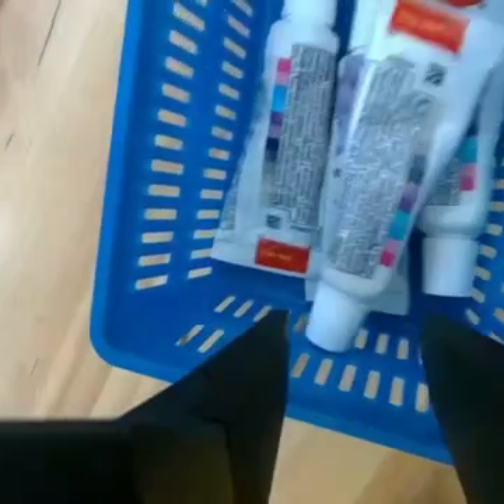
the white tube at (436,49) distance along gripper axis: 3.2 cm
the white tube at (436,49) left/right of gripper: right
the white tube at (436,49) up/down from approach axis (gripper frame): up: 6.6 cm
